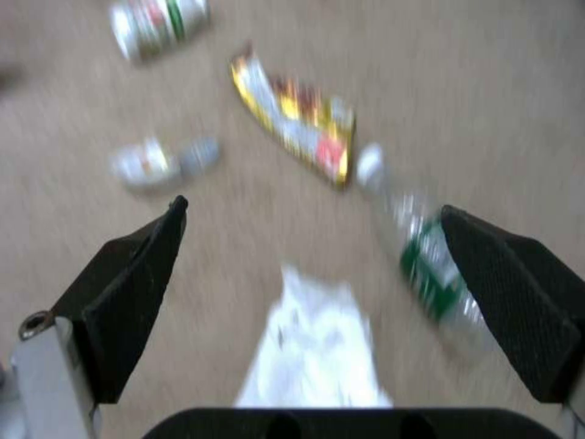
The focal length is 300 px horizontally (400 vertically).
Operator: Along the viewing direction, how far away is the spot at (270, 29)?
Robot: 46.9 centimetres
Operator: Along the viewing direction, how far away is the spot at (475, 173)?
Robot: 36.9 centimetres
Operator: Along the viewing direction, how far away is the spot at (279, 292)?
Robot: 28.6 centimetres
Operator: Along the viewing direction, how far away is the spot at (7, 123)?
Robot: 36.3 centimetres
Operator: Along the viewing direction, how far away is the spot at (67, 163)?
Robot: 33.8 centimetres
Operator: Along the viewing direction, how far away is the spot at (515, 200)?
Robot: 35.5 centimetres
